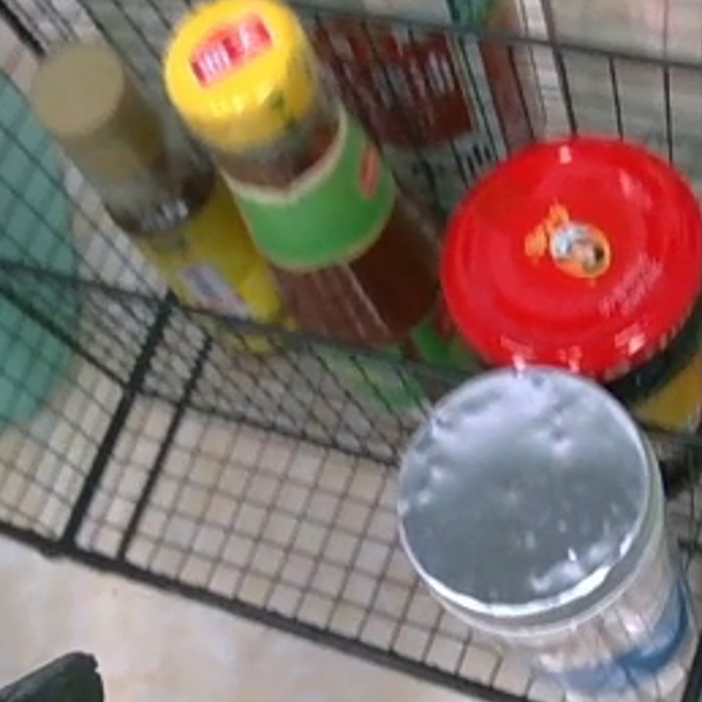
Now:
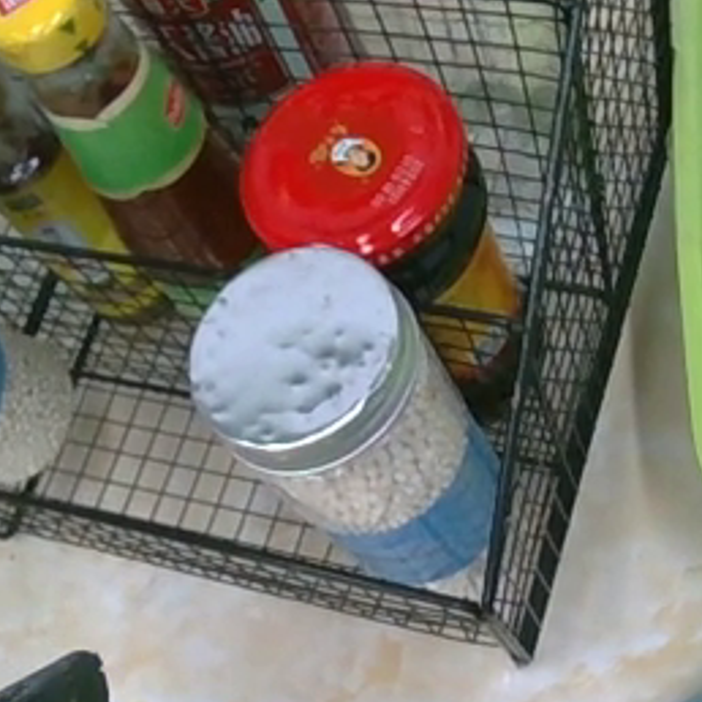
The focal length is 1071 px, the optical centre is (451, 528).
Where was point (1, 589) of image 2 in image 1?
[103, 626]
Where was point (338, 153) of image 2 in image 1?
[560, 246]
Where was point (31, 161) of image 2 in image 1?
[182, 203]
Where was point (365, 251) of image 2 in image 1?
[588, 366]
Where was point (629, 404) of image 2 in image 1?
out of view
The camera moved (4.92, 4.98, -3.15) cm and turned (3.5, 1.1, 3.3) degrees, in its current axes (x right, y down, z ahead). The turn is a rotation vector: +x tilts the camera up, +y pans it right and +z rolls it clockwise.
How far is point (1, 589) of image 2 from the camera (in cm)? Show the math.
Same point in image 1: (103, 626)
Lens distortion: small
Without the rotation = (103, 626) rotated by (-3.5, -1.1, -3.3) degrees = (85, 714)
Parallax in y = 714 − 589 = 125 px
Pixels from centre = 714 − 528 = 186 px
Depth = (focal length × move down − pixels from centre × move ahead) / parallax = (1071 × 4.98 − 186 × (-3.15)) / 125 = (5333.58 − (-585.9)) / 125 = 5919.48 / 125 = 47.4 cm
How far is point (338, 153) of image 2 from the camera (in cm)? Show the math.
Same point in image 1: (560, 246)
Lens distortion: small
Without the rotation = (560, 246) rotated by (-3.5, -1.1, -3.3) degrees = (524, 310)
Parallax in x = 524 − 338 = 186 px
Pixels from centre = 524 − 451 = 73 px
Depth = (focal length × move right − pixels from centre × move ahead) / parallax = (1071 × 4.92 − 73 × (-3.15)) / 186 = (5269.32 − (-229.95)) / 186 = 5499.27 / 186 = 29.6 cm
